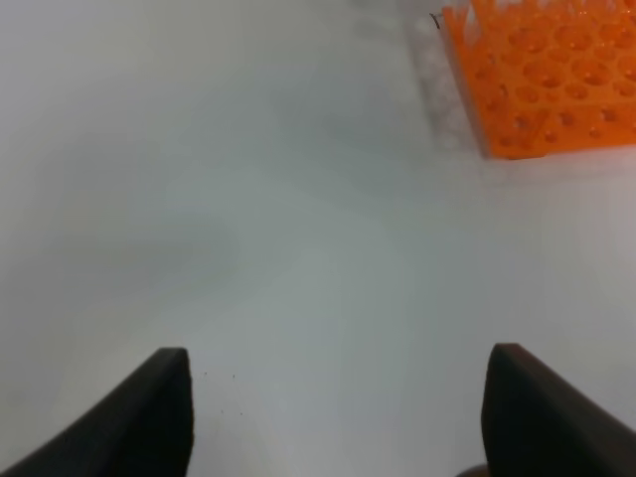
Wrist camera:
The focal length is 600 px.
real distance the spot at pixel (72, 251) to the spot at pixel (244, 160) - 13.1 cm
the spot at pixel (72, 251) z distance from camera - 39.2 cm
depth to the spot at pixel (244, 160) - 43.6 cm
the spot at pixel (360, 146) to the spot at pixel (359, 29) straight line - 12.8 cm
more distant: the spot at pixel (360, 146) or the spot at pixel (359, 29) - the spot at pixel (359, 29)
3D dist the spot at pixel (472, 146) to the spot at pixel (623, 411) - 20.3 cm
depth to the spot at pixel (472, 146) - 44.9 cm
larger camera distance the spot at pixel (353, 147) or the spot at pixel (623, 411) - the spot at pixel (353, 147)
